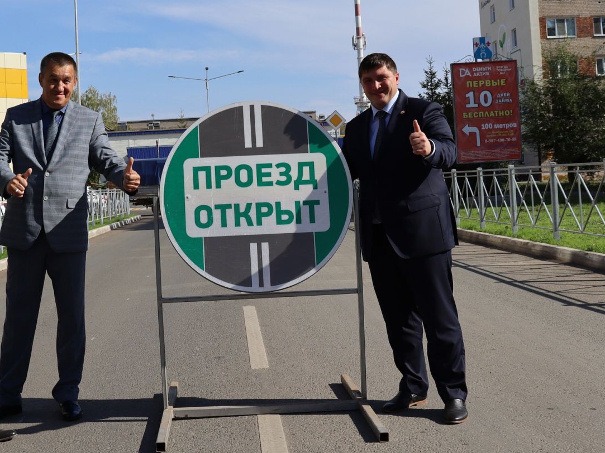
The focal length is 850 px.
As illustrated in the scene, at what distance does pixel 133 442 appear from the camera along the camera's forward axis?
4.25 meters

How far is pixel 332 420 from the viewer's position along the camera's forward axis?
4.58m

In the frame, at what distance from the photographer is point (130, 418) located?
468 centimetres

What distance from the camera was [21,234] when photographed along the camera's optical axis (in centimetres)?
452

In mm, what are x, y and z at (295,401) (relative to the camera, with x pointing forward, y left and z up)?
(4922, 42, -1014)

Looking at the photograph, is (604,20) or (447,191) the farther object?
(604,20)

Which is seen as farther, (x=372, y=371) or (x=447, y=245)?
(x=372, y=371)

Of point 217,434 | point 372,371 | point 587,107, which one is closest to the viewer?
point 217,434

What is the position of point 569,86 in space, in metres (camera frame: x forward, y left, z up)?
(41.11, -12.63, 6.69)

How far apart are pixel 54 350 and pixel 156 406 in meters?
2.32

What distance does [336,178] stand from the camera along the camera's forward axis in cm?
470

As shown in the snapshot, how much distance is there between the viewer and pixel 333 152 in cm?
470

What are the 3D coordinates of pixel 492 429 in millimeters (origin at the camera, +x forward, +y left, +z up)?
(4362, -951, -1019)

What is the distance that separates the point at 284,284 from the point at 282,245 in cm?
22

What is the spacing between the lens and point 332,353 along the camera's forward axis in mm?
6364

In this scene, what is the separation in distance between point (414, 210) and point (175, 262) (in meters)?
10.6

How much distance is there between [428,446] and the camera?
411 centimetres

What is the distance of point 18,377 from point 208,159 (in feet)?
5.38

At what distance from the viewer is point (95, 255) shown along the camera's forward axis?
17.2 metres

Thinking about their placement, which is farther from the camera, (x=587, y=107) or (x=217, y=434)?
(x=587, y=107)

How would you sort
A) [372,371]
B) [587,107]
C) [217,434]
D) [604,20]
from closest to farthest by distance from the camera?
[217,434]
[372,371]
[587,107]
[604,20]

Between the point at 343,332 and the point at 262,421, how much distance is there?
2.75 metres

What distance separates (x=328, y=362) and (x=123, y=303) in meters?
4.08
